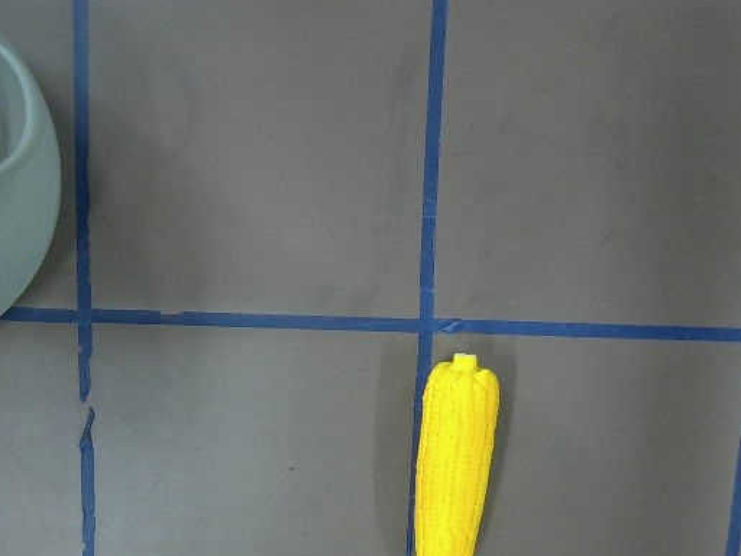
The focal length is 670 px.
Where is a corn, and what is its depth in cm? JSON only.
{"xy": [456, 479], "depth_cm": 44.3}
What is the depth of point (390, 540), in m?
0.498
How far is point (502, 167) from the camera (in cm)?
45.5
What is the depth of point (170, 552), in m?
0.501
